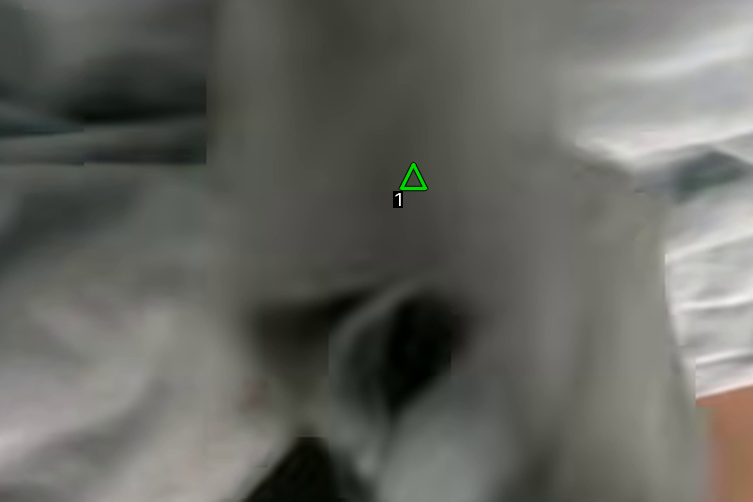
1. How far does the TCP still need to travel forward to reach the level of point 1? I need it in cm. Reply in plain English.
Approximately 3.1cm.
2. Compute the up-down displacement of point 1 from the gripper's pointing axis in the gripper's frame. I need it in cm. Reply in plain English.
3.3cm up.
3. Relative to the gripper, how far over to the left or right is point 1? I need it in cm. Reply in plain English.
0.6cm to the left or so.
